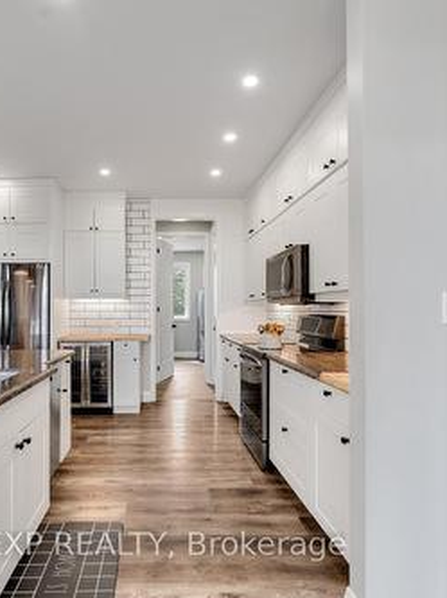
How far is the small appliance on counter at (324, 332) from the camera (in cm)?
323.8
